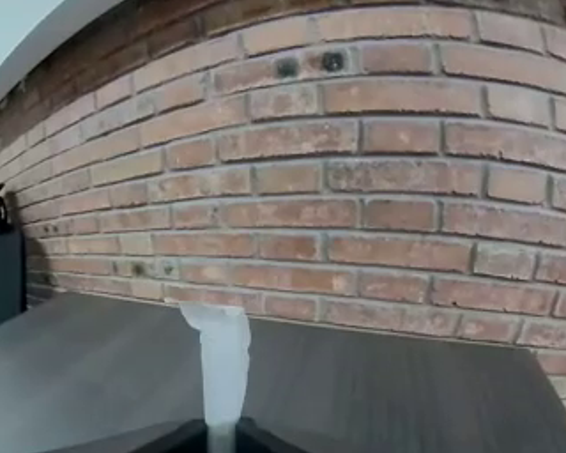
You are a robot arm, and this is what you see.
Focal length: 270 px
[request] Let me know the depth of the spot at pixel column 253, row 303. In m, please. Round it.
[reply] around 0.49m
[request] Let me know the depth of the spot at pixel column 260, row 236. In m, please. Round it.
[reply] around 0.47m
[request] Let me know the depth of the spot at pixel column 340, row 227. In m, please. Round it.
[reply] around 0.43m
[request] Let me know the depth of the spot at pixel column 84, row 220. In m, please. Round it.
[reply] around 0.57m
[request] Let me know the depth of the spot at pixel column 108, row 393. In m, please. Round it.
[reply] around 0.27m
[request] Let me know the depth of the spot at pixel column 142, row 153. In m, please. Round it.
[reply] around 0.50m
